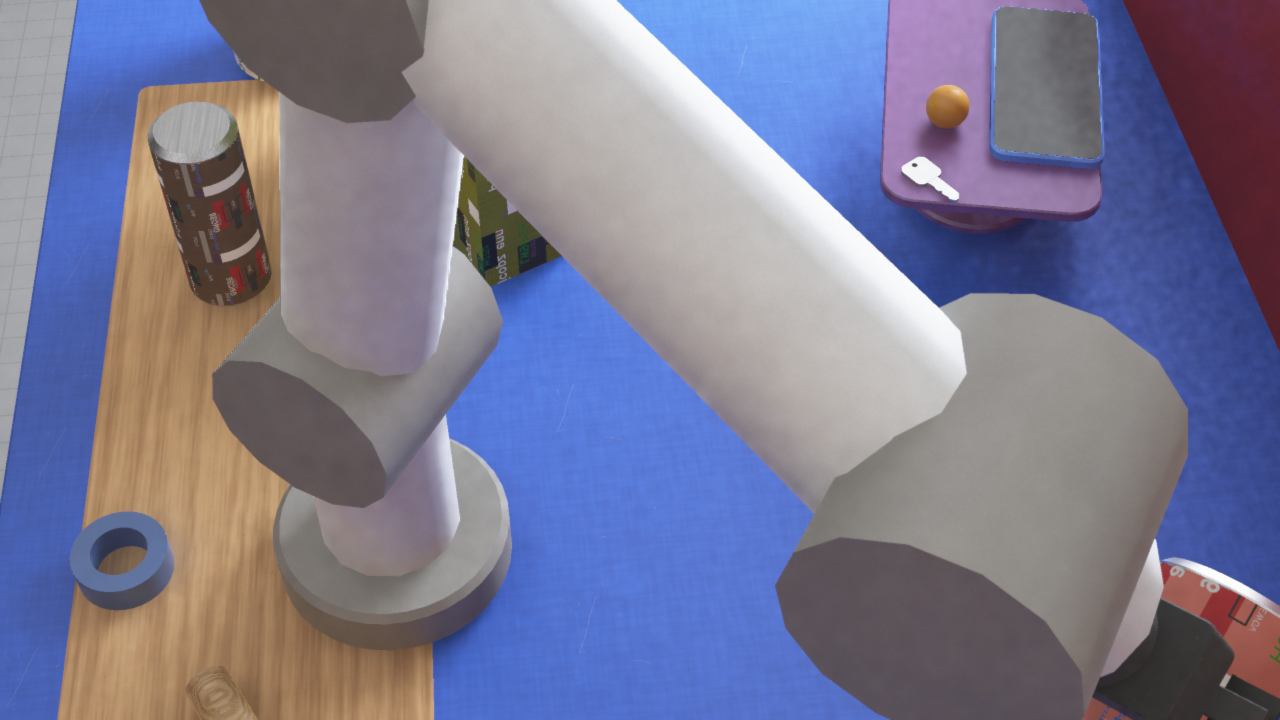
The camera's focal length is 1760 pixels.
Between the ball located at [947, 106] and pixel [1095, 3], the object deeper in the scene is pixel [1095, 3].
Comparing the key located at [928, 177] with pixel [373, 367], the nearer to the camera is pixel [373, 367].
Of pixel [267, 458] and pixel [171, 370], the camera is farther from pixel [171, 370].
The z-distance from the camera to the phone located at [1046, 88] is 1124 millimeters.
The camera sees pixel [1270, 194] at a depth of 1101 millimeters.
